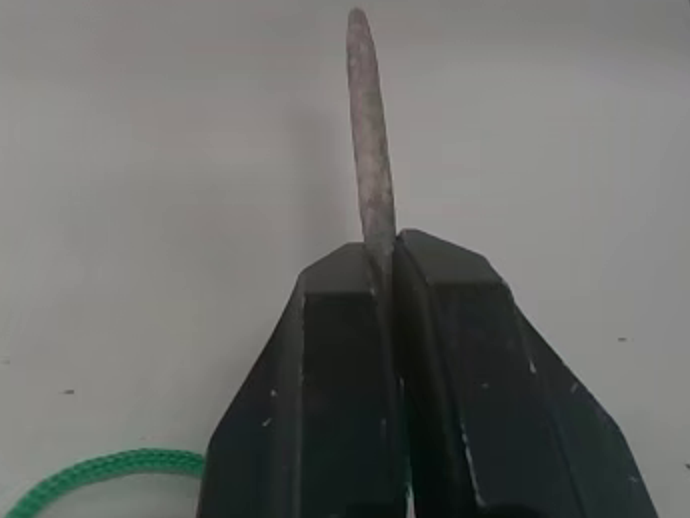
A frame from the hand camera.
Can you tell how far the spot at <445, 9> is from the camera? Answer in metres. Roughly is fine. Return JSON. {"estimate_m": 0.15}
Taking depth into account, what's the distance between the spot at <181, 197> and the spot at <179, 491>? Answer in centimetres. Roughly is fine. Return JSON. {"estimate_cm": 4}
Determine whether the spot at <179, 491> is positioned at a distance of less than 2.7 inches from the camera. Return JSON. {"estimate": false}
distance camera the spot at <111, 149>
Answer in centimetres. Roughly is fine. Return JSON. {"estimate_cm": 12}
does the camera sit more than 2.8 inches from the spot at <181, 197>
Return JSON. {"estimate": true}
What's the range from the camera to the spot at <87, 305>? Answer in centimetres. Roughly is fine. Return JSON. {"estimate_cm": 11}
